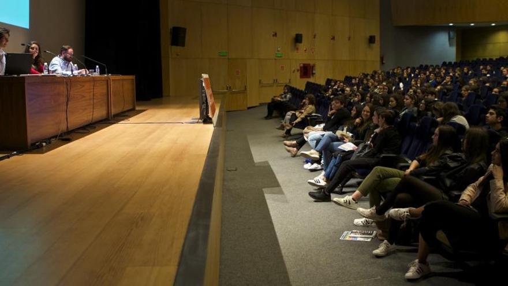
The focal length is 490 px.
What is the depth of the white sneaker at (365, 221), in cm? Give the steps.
Edges: (353, 222), (375, 223)
Real size across the view: about 18.5 cm
Size in pixels = sqrt((375 - 353)^2 + (223 - 222)^2) = 22 px
Depth = focal length * real size / size in pixels = 490 * 18.5 / 22 = 412.0 cm
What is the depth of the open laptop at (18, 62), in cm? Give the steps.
Edges: (5, 64), (32, 64)
Real size across the view: about 24.0 cm
Size in pixels = 32 - 5 = 27 px
Depth = focal length * real size / size in pixels = 490 * 24.0 / 27 = 435.6 cm
